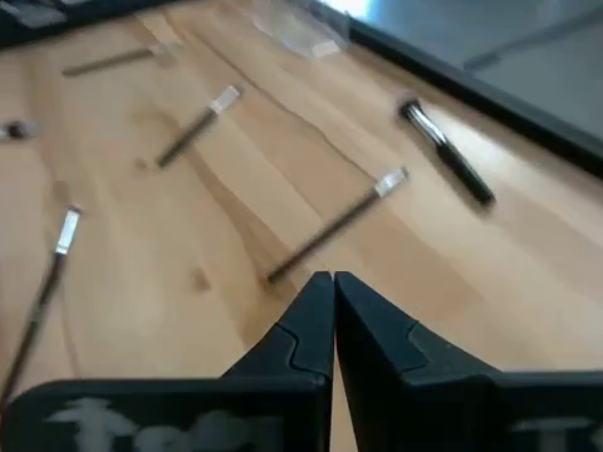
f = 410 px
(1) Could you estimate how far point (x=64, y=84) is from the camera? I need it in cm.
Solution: 46.1 cm.
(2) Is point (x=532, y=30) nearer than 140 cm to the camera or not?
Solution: No.
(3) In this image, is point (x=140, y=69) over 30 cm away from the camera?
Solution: Yes.
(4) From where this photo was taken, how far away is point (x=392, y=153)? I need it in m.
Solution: 0.331 m.
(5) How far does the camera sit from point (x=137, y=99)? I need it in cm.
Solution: 42.3 cm.
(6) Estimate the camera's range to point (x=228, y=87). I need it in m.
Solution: 0.427 m.
